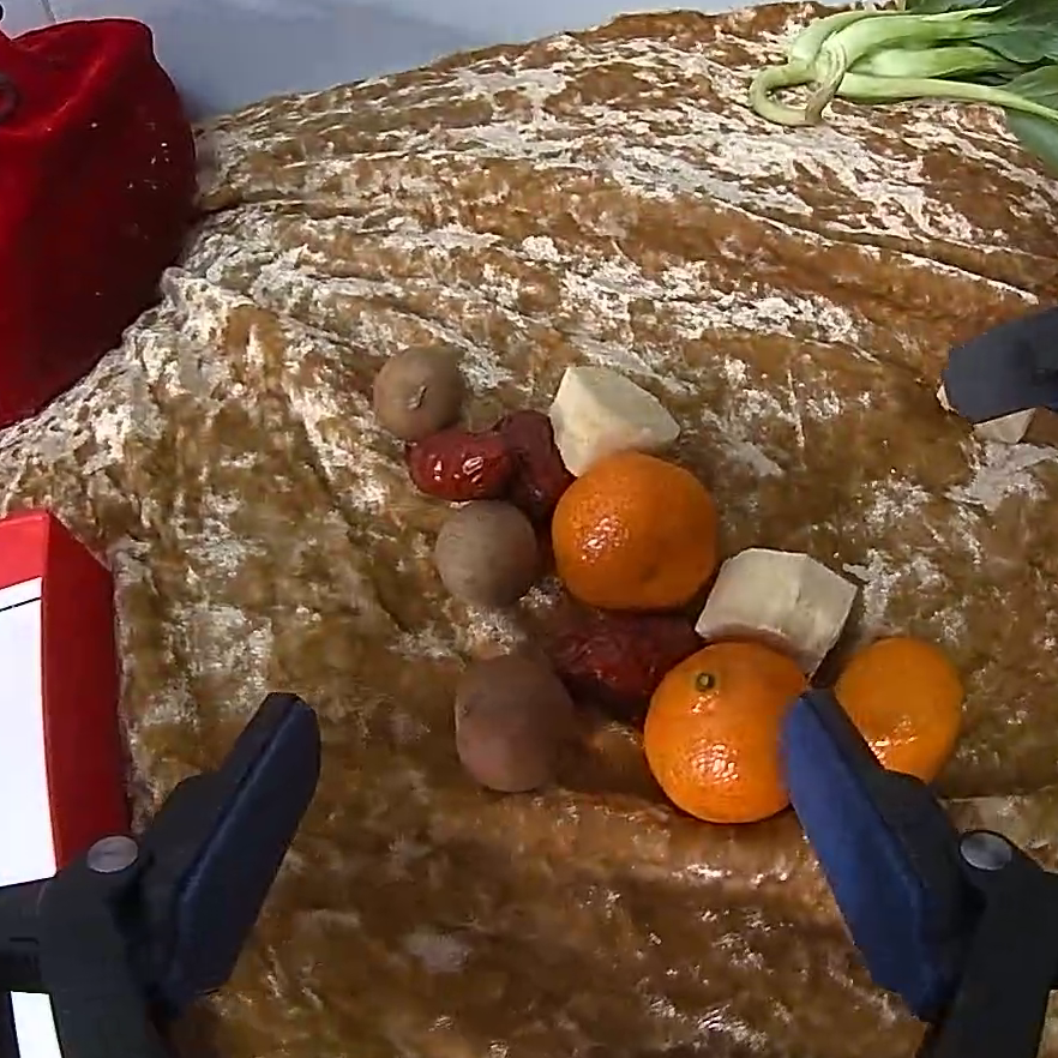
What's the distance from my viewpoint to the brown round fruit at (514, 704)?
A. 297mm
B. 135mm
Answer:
B
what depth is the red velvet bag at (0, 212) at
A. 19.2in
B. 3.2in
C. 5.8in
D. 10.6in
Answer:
C
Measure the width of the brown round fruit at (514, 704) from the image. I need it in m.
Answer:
0.023m
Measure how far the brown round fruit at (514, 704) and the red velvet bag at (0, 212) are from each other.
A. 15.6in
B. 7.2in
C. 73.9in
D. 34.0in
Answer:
B
